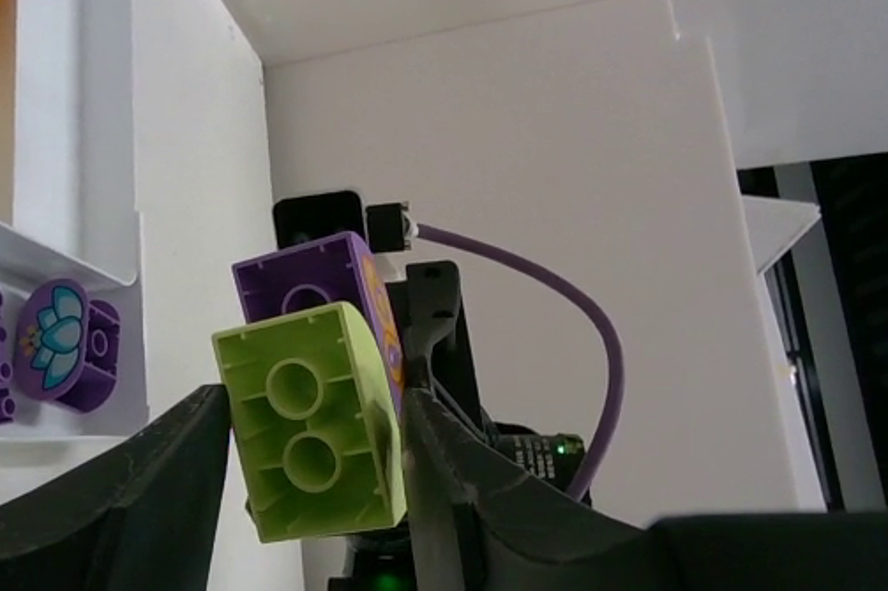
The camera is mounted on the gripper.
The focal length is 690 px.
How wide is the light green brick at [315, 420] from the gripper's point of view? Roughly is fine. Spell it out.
three centimetres
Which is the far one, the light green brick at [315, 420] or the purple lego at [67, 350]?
the purple lego
